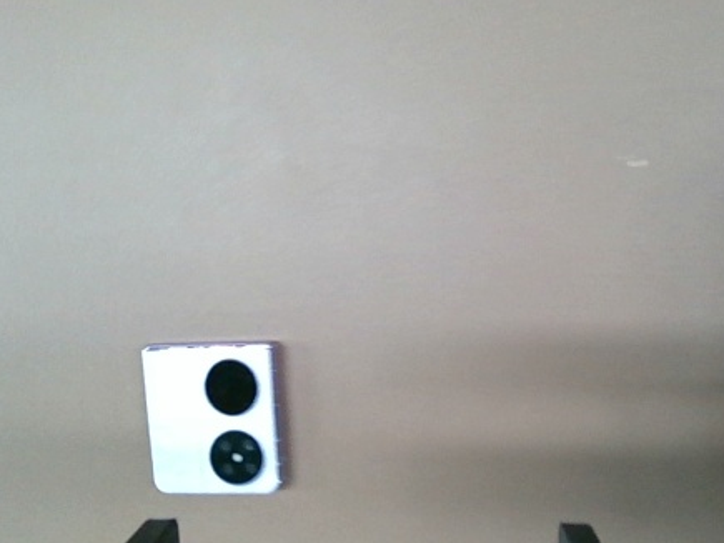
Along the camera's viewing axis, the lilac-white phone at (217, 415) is 15 in out.
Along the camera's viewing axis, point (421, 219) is 14 in out.
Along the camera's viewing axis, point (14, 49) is 15 in out.
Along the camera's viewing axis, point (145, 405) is 15 in out.
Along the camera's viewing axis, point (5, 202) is 16 in out.
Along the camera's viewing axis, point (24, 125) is 15 in out.
